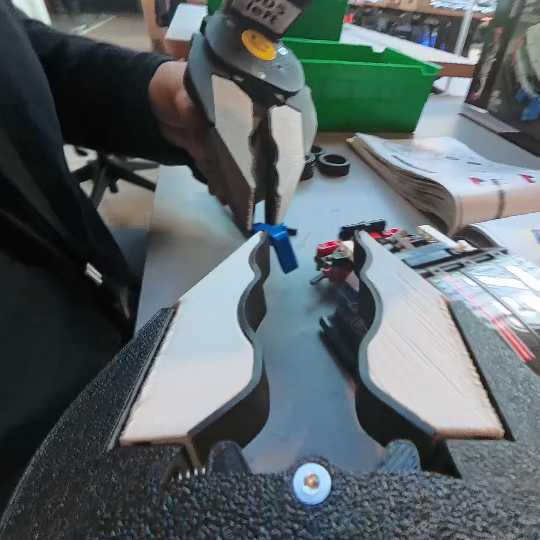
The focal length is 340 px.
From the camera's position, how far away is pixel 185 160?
0.320 m

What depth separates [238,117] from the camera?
0.693 feet

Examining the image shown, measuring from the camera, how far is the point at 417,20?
9.061ft

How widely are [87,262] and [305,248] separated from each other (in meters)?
0.166

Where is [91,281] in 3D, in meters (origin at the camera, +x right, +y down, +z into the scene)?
(-0.107, 0.007, 0.225)

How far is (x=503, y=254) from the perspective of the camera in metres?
0.188

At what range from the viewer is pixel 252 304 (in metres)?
0.102

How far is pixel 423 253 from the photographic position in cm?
21.6

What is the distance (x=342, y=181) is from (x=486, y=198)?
0.549 feet

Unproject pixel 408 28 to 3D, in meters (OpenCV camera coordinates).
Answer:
(1.556, -2.673, 3.522)

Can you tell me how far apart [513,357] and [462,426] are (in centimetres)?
2.5

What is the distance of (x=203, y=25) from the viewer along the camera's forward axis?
232 mm

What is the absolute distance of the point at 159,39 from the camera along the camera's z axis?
4.178 m

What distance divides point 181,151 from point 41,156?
0.431ft

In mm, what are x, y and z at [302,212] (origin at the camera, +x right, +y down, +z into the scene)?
(37, -61, 354)

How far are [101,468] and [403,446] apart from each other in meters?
0.052

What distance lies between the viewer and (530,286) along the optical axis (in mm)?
163
